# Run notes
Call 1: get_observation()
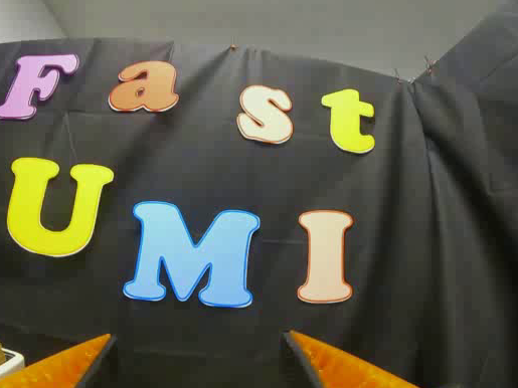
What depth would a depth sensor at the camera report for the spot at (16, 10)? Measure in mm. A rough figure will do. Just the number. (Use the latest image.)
1486

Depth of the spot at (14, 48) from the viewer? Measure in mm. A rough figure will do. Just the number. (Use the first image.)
902

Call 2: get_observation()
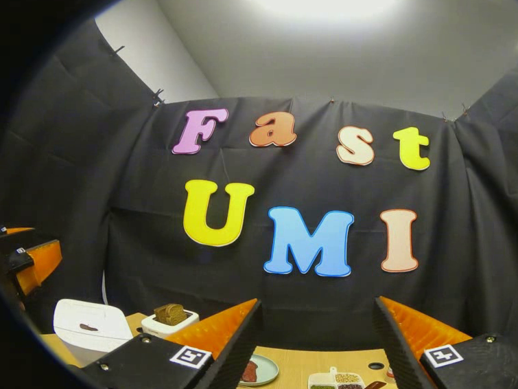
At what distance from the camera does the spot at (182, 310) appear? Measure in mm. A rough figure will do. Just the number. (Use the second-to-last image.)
778

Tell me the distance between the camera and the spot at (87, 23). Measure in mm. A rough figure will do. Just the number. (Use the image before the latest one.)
2110

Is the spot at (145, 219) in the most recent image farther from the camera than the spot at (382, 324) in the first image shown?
yes

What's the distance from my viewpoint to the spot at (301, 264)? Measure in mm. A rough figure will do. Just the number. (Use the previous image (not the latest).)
882

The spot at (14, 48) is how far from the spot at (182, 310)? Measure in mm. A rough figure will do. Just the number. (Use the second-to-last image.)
1301

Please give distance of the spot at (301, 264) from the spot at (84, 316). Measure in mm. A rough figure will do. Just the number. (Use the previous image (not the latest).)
621

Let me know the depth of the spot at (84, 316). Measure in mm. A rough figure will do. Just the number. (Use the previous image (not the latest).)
713

